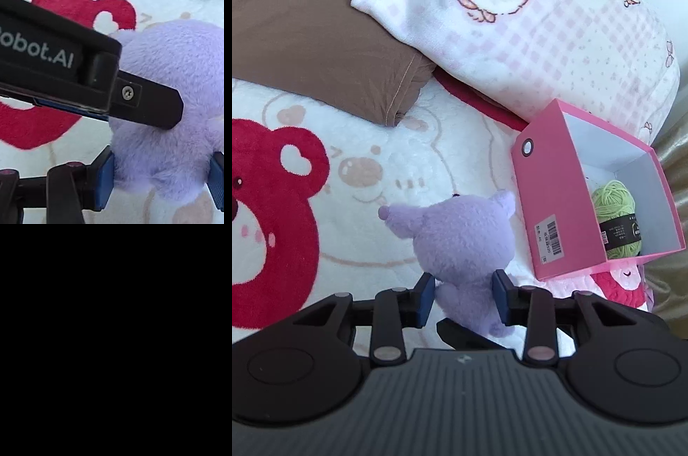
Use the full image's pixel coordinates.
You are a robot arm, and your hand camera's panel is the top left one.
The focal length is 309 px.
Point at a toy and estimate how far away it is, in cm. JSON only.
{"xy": [187, 86], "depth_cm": 13.0}
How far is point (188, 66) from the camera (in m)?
0.13
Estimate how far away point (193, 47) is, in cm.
13.9
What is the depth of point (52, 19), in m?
0.07
